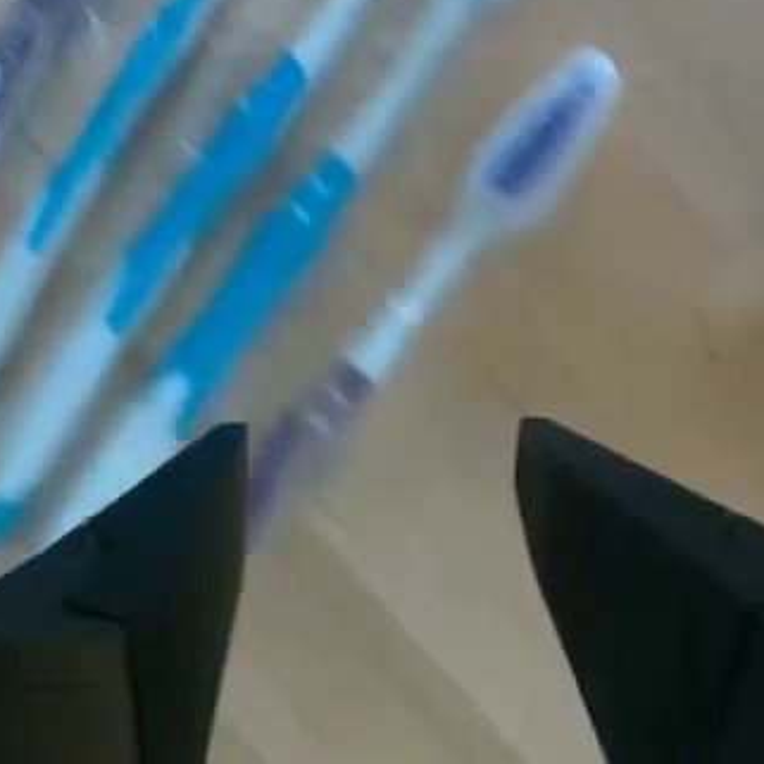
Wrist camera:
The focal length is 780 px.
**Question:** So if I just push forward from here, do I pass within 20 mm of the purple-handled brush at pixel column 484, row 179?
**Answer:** No

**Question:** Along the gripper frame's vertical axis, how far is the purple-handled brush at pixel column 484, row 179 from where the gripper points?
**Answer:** 31 mm up

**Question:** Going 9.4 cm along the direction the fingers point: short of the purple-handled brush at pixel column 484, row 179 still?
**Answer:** No

